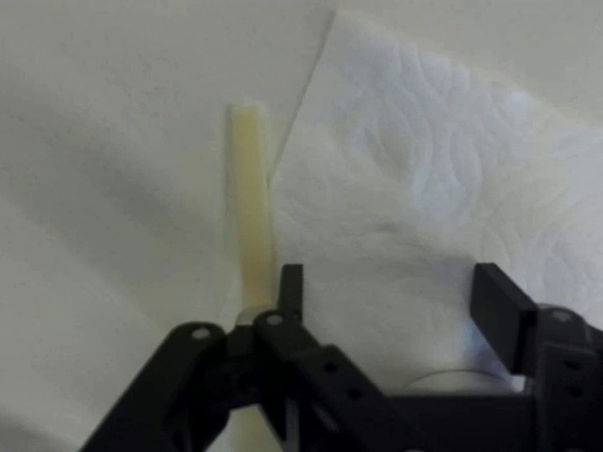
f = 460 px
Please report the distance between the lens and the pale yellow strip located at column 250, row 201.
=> It's roughly 16.4 centimetres from the lens.
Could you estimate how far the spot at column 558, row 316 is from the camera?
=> Looks like 12.2 centimetres.
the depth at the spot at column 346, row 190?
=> Depth: 16.2 centimetres.
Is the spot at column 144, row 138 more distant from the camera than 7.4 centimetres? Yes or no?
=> yes
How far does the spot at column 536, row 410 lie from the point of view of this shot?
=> Somewhere near 8.9 centimetres.
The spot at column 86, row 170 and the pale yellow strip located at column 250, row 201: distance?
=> I get 5.8 centimetres.
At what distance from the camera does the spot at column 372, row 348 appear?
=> The depth is 18.3 centimetres.
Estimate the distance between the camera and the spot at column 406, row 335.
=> Its depth is about 18.0 centimetres.
